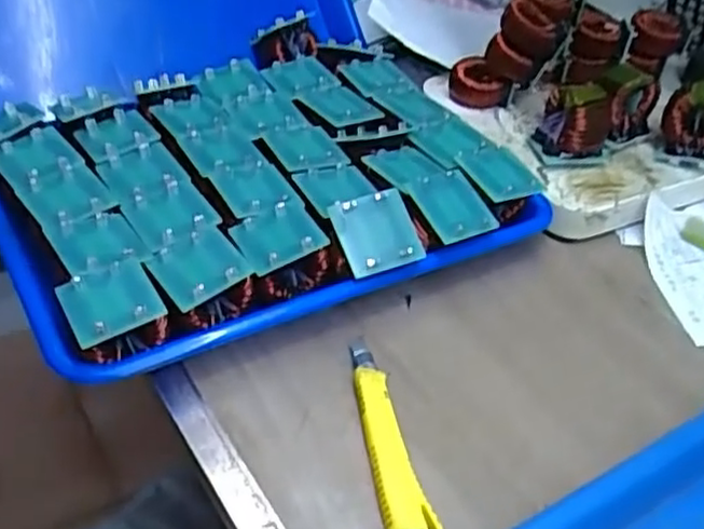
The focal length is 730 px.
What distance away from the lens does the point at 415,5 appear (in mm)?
668

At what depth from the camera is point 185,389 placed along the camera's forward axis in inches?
15.45

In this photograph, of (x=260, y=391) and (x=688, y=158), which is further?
(x=688, y=158)

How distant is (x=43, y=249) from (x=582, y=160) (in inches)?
14.48

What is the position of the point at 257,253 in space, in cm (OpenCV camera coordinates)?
(-5.4, -0.5, 41.7)

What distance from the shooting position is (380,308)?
1.505ft

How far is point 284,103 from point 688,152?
0.962 ft

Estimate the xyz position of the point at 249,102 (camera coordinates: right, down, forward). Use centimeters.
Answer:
(-7.3, -11.2, 54.3)

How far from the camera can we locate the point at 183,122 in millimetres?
516

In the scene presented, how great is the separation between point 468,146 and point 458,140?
0.013 metres

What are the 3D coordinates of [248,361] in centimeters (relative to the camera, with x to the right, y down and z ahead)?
(-5.9, 5.6, 41.5)

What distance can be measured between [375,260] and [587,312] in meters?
0.141

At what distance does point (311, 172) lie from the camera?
47.8 cm

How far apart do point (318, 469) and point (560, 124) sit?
31.1cm

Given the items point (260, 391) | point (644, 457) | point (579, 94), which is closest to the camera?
point (644, 457)

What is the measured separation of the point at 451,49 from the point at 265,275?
35.4 centimetres

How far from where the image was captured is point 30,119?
482 mm

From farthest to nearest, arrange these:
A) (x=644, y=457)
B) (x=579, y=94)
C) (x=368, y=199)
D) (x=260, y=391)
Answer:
(x=579, y=94) → (x=368, y=199) → (x=260, y=391) → (x=644, y=457)

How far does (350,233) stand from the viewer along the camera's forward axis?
0.438 m

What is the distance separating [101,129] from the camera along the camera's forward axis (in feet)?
1.669

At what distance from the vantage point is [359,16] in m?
0.820

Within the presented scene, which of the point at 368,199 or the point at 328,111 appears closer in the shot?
the point at 368,199

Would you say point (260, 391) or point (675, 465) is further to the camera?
point (260, 391)
